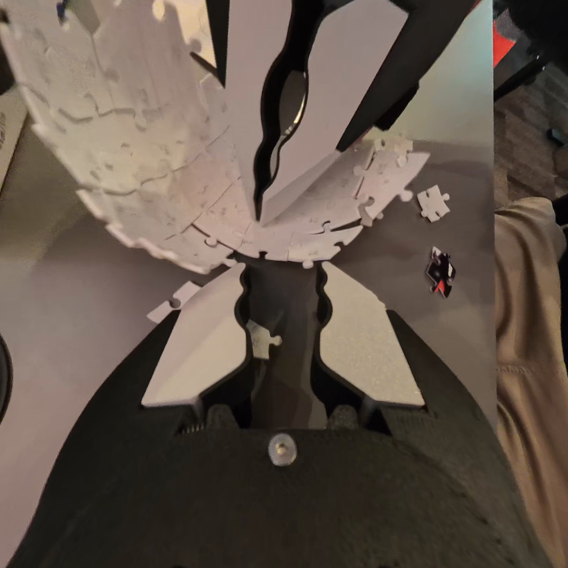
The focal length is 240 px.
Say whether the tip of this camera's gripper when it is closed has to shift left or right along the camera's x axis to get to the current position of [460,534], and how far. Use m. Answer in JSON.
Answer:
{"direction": "right", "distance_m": 0.028}

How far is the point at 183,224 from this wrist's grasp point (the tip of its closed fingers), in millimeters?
59

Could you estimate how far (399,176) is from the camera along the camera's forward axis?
0.436ft

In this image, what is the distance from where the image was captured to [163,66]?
11.3 centimetres

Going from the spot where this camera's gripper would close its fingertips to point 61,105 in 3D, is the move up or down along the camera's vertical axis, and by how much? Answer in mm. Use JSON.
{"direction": "up", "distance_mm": 52}

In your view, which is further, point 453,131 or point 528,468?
point 453,131

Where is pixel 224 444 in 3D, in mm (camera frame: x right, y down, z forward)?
(-12, 33, 50)

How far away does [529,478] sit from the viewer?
0.195m

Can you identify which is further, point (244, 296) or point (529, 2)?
point (529, 2)

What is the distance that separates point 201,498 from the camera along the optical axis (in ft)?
0.139

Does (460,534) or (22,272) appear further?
(22,272)

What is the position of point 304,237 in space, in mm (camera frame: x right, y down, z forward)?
(13, -29, 149)

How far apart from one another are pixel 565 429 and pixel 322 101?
12.20 inches

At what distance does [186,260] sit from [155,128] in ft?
0.232

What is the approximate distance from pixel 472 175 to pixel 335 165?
18.3cm

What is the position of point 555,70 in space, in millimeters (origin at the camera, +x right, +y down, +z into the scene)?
(2319, -1822, 2034)

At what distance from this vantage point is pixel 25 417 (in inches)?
4.10

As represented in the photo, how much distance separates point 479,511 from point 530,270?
1.013ft

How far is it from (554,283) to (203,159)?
0.342 meters

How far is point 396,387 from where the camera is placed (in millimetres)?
65

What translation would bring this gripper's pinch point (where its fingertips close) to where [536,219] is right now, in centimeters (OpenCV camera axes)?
(30.7, -6.8, 14.7)

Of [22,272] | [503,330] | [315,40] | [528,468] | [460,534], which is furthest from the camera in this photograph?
[503,330]

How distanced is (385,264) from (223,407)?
0.528ft

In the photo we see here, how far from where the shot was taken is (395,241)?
190 mm

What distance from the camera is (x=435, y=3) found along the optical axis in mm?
67

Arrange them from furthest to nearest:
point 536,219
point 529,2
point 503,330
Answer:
point 536,219
point 503,330
point 529,2

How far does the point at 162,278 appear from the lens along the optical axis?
13.2cm
